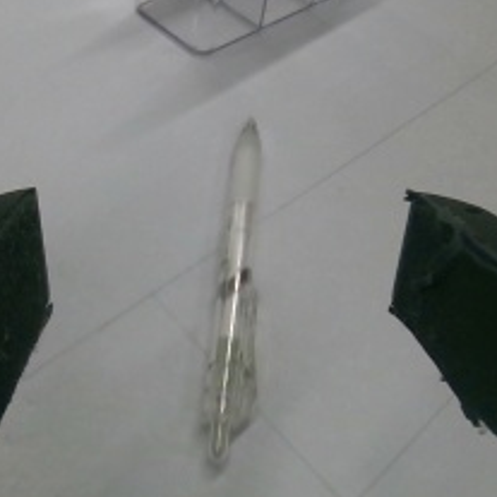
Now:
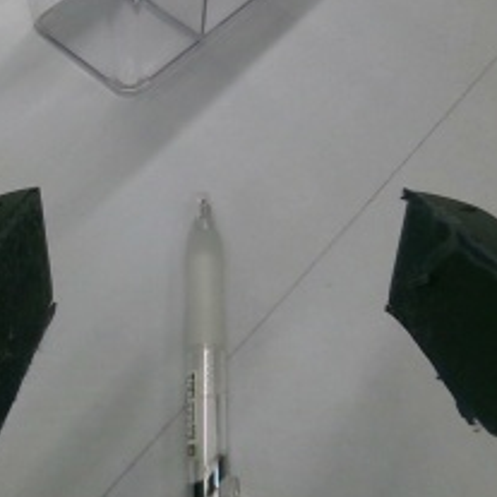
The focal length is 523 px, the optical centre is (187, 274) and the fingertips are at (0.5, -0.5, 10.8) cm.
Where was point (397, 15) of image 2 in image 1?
[413, 32]
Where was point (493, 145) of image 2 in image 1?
[482, 121]
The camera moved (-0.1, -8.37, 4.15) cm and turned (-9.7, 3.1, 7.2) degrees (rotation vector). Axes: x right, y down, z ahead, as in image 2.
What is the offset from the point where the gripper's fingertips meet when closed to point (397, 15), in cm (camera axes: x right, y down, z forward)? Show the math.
Same point in image 1: (413, 32)
Lens distortion: small
Without the rotation = (413, 32) rotated by (9.7, -3.1, -7.2) degrees = (362, -107)
Parallax in y = -107 - 15 = -122 px
Pixels from centre = -107 - 274 = -381 px
Depth = (focal length × move down - pixels from centre × move ahead) / parallax = (523 × (-8.37) - (-381) × 4.15) / (-122) = (-4377.51 - (-1581.15)) / (-122) = -2796.36 / (-122) = 22.9 cm
Right of the camera = (x - centre x) × depth / focal length = (397 - 187) × 22.9 / 523 = 9.2 cm
Down from the camera = (y - centre y) × depth / focal length = (15 - 274) × 22.9 / 523 = -11.3 cm
Offset = (right, down, depth) - fingertips = (9.2, -11.3, 22.9) - (0.5, -0.5, 10.8) = (8.7, -10.8, 12.1) cm
Between the fingers? no
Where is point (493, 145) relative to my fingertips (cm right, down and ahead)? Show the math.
Same point in image 1: (482, 121)
Lens distortion: small
Without the rotation = (482, 121) rotated by (9.7, -3.1, -7.2) degrees = (438, -12)
Parallax in y = -12 - 145 = -157 px
Pixels from centre = -12 - 274 = -286 px
Depth = (focal length × move down - pixels from centre × move ahead) / parallax = (523 × (-8.37) - (-286) × 4.15) / (-157) = (-4377.51 - (-1186.9)) / (-157) = -3190.61 / (-157) = 20.3 cm
Right of the camera ≈ 12.0 cm
Down from the camera ≈ -5.1 cm
Offset = (right, down, depth) - fingertips = (12.0, -5.1, 20.3) - (0.5, -0.5, 10.8) = (11.5, -4.6, 9.5) cm
Between the fingers? no
